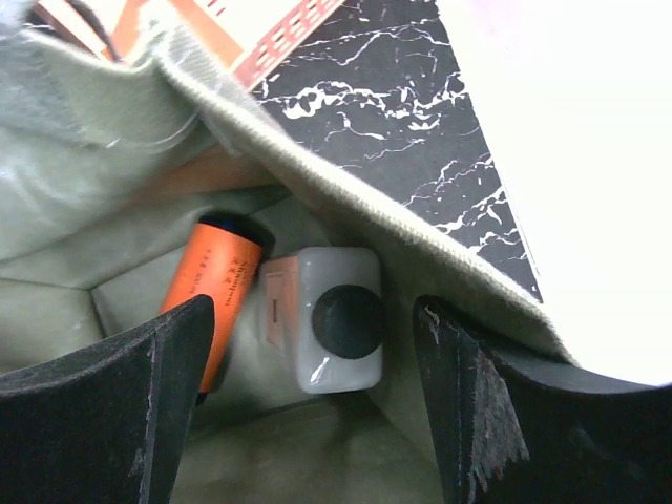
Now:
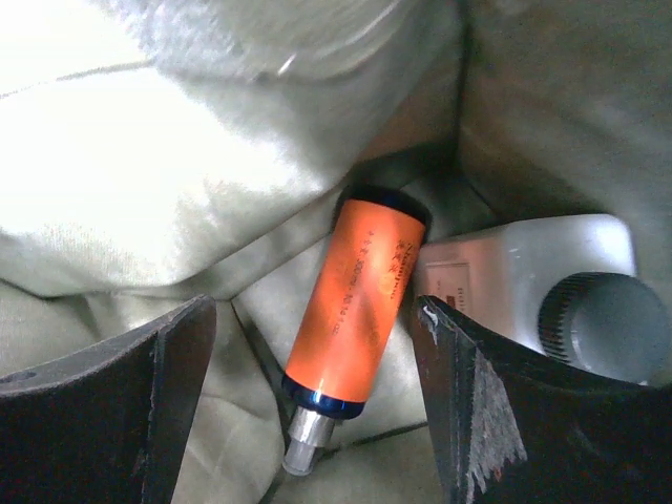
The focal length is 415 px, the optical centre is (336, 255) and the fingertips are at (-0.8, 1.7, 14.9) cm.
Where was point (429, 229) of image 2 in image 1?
[273, 247]
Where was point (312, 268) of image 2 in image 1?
[170, 270]
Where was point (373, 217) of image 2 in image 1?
[212, 238]
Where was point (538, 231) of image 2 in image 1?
[319, 256]
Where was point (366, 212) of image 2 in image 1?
[208, 233]
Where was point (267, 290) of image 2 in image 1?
[128, 284]
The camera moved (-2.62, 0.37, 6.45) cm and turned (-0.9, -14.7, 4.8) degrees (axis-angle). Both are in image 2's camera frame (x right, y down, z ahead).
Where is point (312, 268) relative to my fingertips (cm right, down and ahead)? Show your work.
Match in image 1: (170, 270)
Lens distortion: small
Without the rotation = (170, 270) rotated by (0.9, 14.7, -4.8) degrees = (286, 271)
Shift in x = 286 - 312 = -26 px
Pixels from centre = 286 - 336 = -50 px
Depth = (focal length × move right - pixels from centre × move ahead) / shift = (415 × (-2.62) - (-50) × 6.45) / (-26) = (-1087.3 - (-322.5)) / (-26) = -764.8 / (-26) = 29.4 cm
Right of the camera = (x - centre x) × depth / focal length = (312 - 336) × 29.4 / 415 = -1.7 cm
Down from the camera = (y - centre y) × depth / focal length = (268 - 255) × 29.4 / 415 = 0.9 cm
Offset = (right, down, depth) - fingertips = (-1.7, 0.9, 29.4) - (-0.8, 1.7, 14.9) = (-0.9, -0.8, 14.5) cm
Between the fingers? no
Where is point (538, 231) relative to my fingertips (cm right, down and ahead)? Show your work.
Match in image 1: (319, 256)
Lens distortion: small
Without the rotation = (319, 256) rotated by (0.9, 14.7, -4.8) degrees = (427, 246)
Shift in x = 427 - 538 = -111 px
Pixels from centre = 427 - 336 = 91 px
Depth = (focal length × move right - pixels from centre × move ahead) / shift = (415 × (-2.62) - 91 × 6.45) / (-111) = (-1087.3 - 586.95) / (-111) = -1674.25 / (-111) = 15.1 cm
Right of the camera = (x - centre x) × depth / focal length = (538 - 336) × 15.1 / 415 = 7.3 cm
Down from the camera = (y - centre y) × depth / focal length = (231 - 255) × 15.1 / 415 = -0.9 cm
Offset = (right, down, depth) - fingertips = (7.3, -0.9, 15.1) - (-0.8, 1.7, 14.9) = (8.1, -2.6, 0.2) cm
Between the fingers? no
